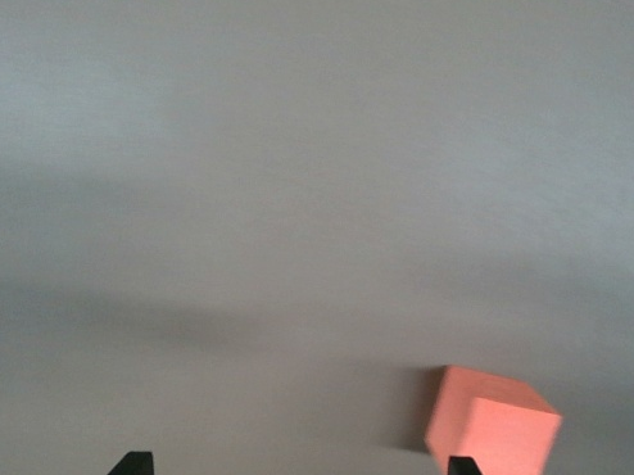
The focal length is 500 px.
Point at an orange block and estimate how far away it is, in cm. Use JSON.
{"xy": [492, 419], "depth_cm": 30.7}
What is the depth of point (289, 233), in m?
0.340
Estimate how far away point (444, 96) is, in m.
0.325
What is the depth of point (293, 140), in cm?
32.8
